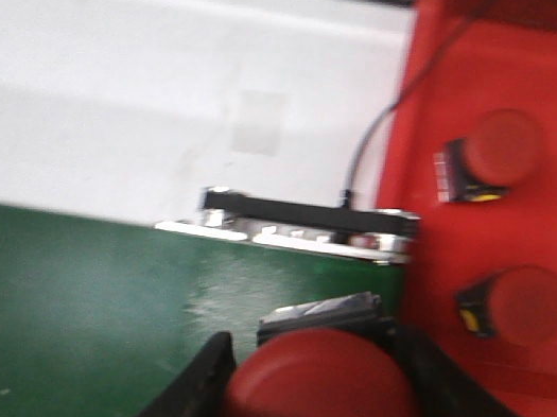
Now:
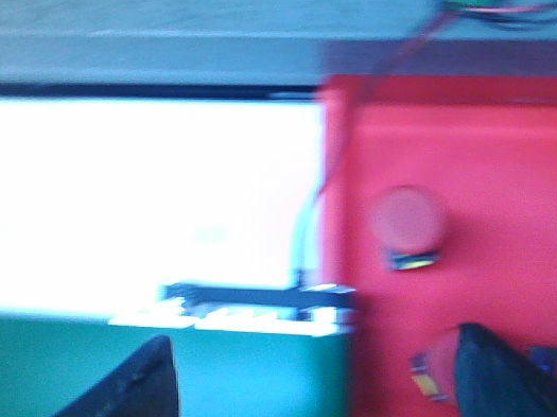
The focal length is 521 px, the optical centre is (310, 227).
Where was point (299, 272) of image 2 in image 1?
[347, 194]
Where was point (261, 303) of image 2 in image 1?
[324, 222]
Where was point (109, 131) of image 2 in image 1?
[144, 9]
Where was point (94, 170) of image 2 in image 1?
[125, 53]
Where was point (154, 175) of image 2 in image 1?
[194, 67]
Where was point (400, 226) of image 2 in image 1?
[492, 152]
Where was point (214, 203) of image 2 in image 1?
[261, 107]
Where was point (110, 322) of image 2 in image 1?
[157, 226]
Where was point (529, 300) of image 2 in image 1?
out of view
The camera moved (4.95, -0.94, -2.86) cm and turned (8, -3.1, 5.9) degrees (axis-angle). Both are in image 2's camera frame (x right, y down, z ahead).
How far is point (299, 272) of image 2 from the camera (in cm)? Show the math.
Match in image 1: (347, 194)
Lens distortion: small
Without the rotation = (347, 194) rotated by (-8, 3.1, -5.9) degrees = (376, 262)
Disparity in x = 376 - 299 = 77 px
Pixels from centre = 376 - 310 = 66 px
Depth = (focal length · move right - pixels from centre · move ahead) / disparity = (521 · 4.95 - 66 · (-2.86)) / 77 = (2578.95 - (-188.76)) / 77 = 2767.71 / 77 = 35.9 cm
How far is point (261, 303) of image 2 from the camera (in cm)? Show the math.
Match in image 1: (324, 222)
Lens distortion: small
Without the rotation = (324, 222) rotated by (-8, 3.1, -5.9) degrees = (356, 292)
Disparity in x = 356 - 261 = 95 px
Pixels from centre = 356 - 310 = 46 px
Depth = (focal length · move right - pixels from centre · move ahead) / disparity = (521 · 4.95 - 46 · (-2.86)) / 95 = (2578.95 - (-131.56)) / 95 = 2710.51 / 95 = 28.5 cm
